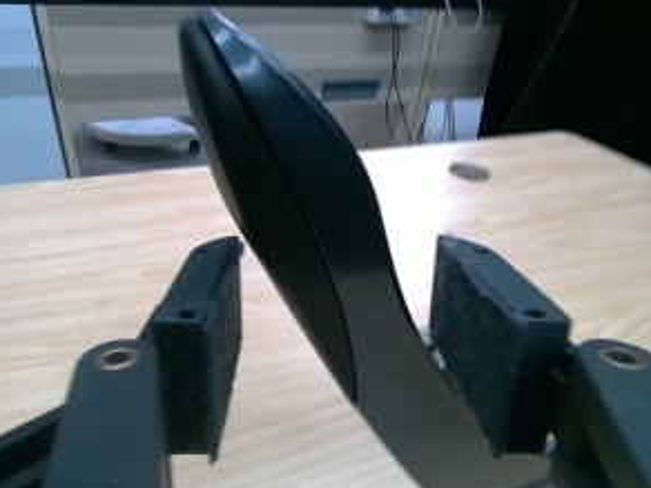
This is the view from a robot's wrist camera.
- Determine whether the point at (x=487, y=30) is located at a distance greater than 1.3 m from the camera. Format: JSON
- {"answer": true}
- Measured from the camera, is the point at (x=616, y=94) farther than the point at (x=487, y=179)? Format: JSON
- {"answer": true}
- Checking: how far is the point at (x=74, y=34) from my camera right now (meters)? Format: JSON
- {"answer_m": 1.21}
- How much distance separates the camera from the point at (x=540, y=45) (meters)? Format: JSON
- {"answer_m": 1.39}
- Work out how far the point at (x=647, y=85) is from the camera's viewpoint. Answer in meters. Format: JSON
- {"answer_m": 1.31}
